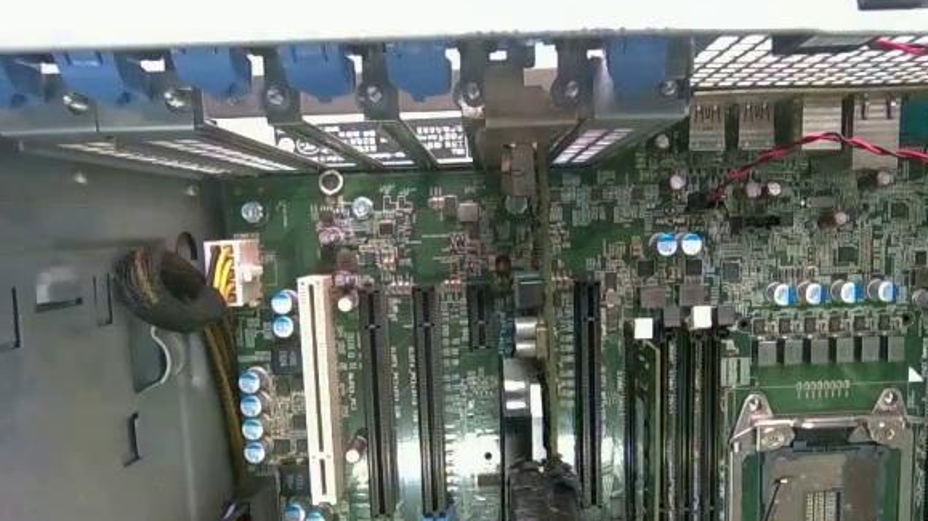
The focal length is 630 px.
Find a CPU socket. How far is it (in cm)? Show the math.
Location: (818, 502)
Endpoints: (730, 493), (911, 495)
Apparent size = √((911 - 730)² + (495 - 493)²) = 181 px
Actual size ≈ 7.6 cm
Distance = focal length × actual size / apparent size = 630 × 7.6 / 181 = 26.5 cm
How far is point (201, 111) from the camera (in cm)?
13.0
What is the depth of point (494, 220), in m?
0.24
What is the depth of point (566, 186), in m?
0.24
